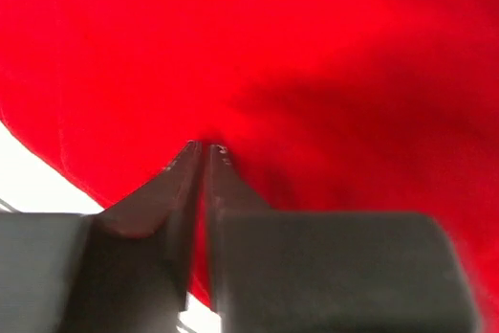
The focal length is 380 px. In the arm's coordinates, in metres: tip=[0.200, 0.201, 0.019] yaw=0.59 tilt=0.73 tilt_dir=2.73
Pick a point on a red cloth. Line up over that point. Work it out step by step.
Red cloth: at (325, 26)
Spot straight below the gripper: (202, 155)
Offset right in the image ≈ 0.042 m
Offset up in the image ≈ 0.052 m
Image right, in the arm's axes = (cos(yaw), sin(yaw)) = (cos(0.59), sin(0.59)) = (0.831, 0.556)
Image up, in the arm's axes = (-sin(yaw), cos(yaw)) = (-0.556, 0.831)
Move = offset right × image right + offset up × image up = 0.042 × (0.831, 0.556) + 0.052 × (-0.556, 0.831) = (0.006, 0.067) m
New position = tip + move = (0.200, 0.201) + (0.006, 0.067) = (0.206, 0.268) m
Distance to move = √(0.006² + 0.067²) = 0.067 m
Lined up to begin with (within 0.02 m)? 0.067 ≥ 0.02, so no
